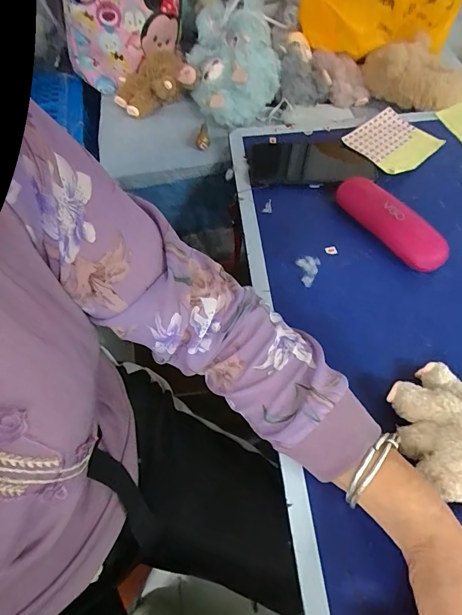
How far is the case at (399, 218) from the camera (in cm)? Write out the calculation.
Edge pixels: (344, 181), (441, 266)
Actual size ≈ 15.5 cm
Apparent size = √((441 - 344)² + (266 - 181)²) = 129 px
Focal length ≈ 380 px
Distance = focal length · actual size / apparent size = 380 · 15.5 / 129 = 45.7 cm
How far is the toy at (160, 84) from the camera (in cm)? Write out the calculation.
Edge pixels: (182, 58), (128, 114)
Actual size ≈ 12.7 cm
Apparent size = √((182 - 128)² + (114 - 58)²) = 78 px
Distance = focal length · actual size / apparent size = 380 · 12.7 / 78 = 61.9 cm
